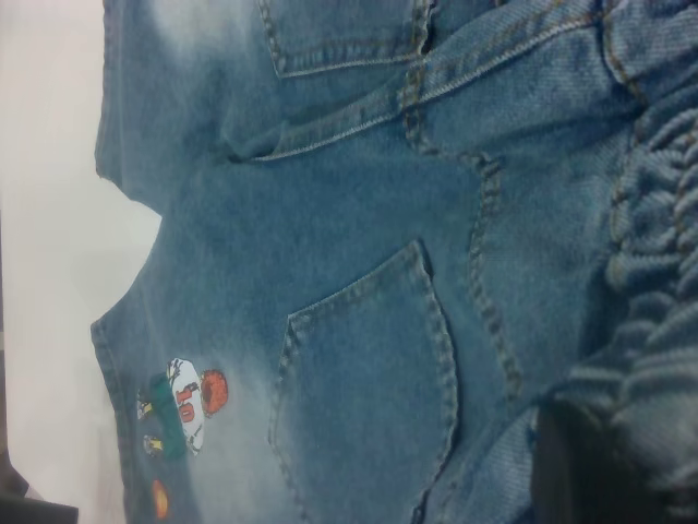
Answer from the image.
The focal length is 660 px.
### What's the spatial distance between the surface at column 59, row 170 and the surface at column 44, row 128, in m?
Best guess: 0.070 m.

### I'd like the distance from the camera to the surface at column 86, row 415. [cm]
Maybe 62.0 cm.

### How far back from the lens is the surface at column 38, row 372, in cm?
73.8 cm from the camera.

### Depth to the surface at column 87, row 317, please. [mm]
Its depth is about 612 mm.

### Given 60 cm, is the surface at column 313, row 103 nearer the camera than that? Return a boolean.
true

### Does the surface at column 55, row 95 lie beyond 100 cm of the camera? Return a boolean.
false

